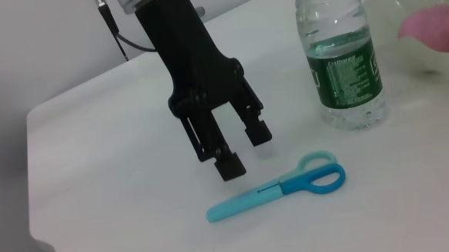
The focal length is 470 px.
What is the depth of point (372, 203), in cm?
35.7
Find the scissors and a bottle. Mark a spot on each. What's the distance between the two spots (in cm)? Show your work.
Scissors: at (298, 180), depth ≈ 39.7 cm
Bottle: at (331, 17), depth ≈ 39.1 cm
Difference in the image plane ≈ 14.0 cm
Depth difference = 39.7 - 39.1 = 0.6 cm
Total distance = √(difference in the image plane² + depth difference²) = √(14.0² + 0.6²) = 14.0 cm
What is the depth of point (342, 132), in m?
0.45
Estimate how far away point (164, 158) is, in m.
0.52
